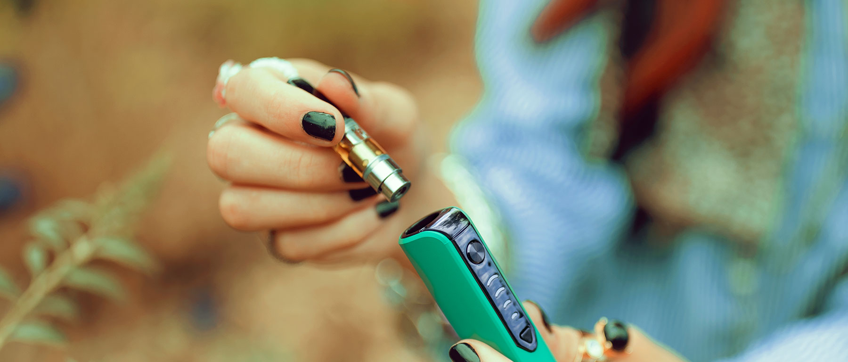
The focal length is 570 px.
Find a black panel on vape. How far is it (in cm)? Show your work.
Pixel: (480, 270)
Endpoints: (436, 211), (534, 350)
Size in pixels = √((534 - 436)² + (350 - 211)²) = 170 px
True size ≈ 6.0 cm
Distance from the camera = focal length · true size / size in pixels = 570 · 6.0 / 170 = 20.1 cm
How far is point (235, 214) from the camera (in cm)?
26.2
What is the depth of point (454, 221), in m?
0.194
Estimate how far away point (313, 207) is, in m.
0.260
